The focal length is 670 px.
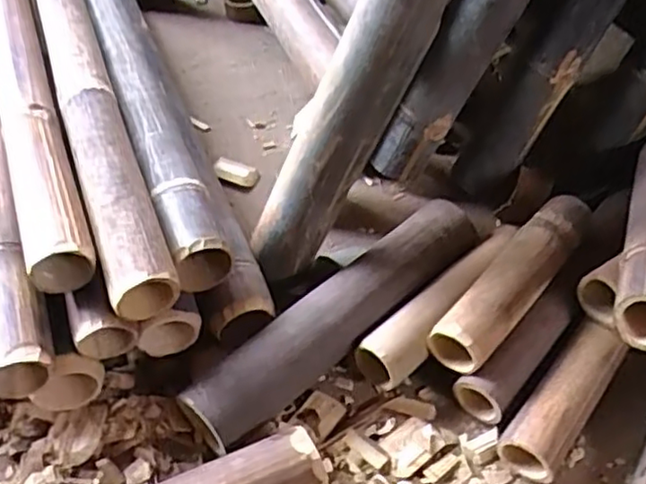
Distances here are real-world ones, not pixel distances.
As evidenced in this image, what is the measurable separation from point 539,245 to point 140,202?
39.4cm

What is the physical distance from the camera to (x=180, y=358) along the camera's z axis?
2.210 ft

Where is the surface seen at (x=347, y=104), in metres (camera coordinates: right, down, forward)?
(0.022, -0.120, 0.585)

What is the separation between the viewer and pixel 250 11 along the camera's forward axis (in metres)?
1.086

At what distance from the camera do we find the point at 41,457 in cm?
59.4

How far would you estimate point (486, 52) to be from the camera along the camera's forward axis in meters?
0.750

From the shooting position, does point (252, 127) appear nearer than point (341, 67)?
No

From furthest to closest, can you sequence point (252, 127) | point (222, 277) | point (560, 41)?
point (252, 127), point (560, 41), point (222, 277)

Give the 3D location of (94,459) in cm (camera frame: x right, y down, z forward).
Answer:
(-20.3, 19.4, 59.6)

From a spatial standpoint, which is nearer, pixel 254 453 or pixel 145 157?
pixel 254 453

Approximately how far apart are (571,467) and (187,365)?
1.260 feet

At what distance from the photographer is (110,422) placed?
0.619 meters

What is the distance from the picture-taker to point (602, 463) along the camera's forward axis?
25.18 inches

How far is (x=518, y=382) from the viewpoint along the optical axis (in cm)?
64.3

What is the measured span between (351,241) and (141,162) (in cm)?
25.9

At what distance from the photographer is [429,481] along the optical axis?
0.603 metres

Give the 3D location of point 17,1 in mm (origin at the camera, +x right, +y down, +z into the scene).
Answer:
(-389, -307, 852)

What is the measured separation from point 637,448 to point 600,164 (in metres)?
0.325

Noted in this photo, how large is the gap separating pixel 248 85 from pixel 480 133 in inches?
14.27

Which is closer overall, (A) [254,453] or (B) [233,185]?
(A) [254,453]

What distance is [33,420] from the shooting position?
2.011 feet

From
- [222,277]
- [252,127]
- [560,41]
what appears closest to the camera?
[222,277]

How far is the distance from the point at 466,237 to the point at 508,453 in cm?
23.1
